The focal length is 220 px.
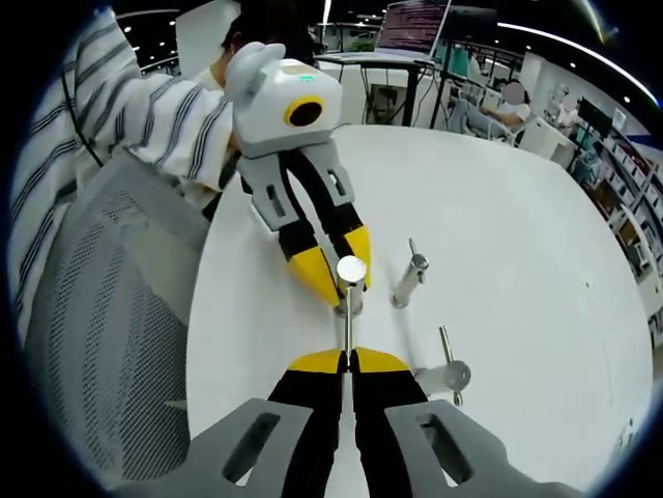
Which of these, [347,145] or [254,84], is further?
[347,145]

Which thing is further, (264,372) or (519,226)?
(519,226)

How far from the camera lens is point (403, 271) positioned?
0.699ft

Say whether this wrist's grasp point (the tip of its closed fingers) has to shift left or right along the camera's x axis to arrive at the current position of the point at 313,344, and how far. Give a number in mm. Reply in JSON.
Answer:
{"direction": "left", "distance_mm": 28}

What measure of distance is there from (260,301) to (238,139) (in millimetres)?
139

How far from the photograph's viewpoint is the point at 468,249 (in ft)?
0.761

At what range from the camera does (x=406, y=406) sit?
56mm

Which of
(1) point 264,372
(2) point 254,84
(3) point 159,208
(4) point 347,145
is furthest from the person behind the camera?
(4) point 347,145

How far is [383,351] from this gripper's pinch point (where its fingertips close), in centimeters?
5.4

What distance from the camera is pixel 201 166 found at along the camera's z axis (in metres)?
0.176

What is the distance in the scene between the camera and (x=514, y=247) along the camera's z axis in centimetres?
23.7

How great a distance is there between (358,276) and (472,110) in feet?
6.906

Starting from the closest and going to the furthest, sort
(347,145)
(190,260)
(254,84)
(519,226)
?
(254,84), (190,260), (519,226), (347,145)

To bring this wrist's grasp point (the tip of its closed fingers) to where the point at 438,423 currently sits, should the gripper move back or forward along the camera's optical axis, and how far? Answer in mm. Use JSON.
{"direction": "back", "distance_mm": 81}

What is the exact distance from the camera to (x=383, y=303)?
19.2 cm

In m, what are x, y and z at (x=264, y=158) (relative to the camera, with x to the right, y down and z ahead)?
(-0.059, -0.070, 0.146)

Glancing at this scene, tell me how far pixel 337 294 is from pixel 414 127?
6.640 ft

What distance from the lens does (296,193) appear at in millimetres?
282

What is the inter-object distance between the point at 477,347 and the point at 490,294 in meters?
0.064

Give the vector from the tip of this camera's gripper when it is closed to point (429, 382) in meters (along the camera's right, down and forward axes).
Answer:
(0.052, 0.024, -0.009)

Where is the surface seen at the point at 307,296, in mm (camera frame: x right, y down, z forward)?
(-33, 41, 194)

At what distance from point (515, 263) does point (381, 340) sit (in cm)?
20.7

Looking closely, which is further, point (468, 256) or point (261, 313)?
point (468, 256)

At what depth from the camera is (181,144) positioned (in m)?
0.158

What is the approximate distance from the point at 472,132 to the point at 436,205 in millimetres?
1877

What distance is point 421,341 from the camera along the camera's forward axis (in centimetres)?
16.9

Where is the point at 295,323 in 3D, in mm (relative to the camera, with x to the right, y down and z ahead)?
(-41, 62, 179)
